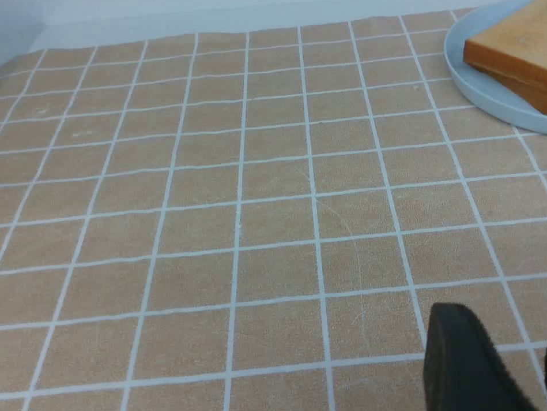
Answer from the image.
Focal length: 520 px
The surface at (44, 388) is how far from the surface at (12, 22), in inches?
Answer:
Approx. 17.1 in
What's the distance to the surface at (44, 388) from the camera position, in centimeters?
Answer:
Approx. 26.2 cm
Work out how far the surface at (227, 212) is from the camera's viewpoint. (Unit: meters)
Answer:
Approx. 0.334 m
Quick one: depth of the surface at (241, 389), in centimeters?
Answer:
Approx. 24.7 cm
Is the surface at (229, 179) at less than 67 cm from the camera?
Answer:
Yep
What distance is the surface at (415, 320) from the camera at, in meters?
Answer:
Approx. 0.260 m
